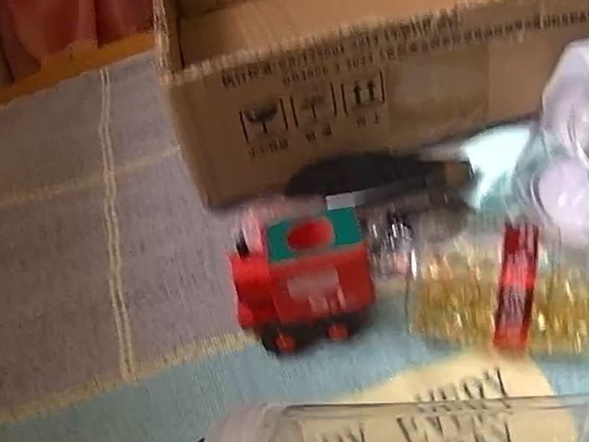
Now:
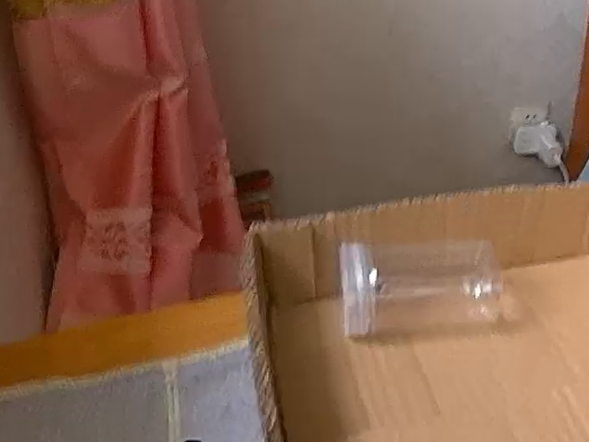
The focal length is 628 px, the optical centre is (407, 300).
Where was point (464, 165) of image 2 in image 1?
hidden
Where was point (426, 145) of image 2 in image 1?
out of view
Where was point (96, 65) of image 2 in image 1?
out of view
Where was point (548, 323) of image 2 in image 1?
out of view
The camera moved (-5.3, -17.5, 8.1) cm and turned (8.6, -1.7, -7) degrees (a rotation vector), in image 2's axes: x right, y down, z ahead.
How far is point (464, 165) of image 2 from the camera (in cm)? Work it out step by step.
Match in image 1: hidden, so can't triangulate
Estimated depth ≈ 123.9 cm
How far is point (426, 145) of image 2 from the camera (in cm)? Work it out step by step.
Match in image 1: out of view, so can't triangulate
Estimated depth ≈ 118.3 cm
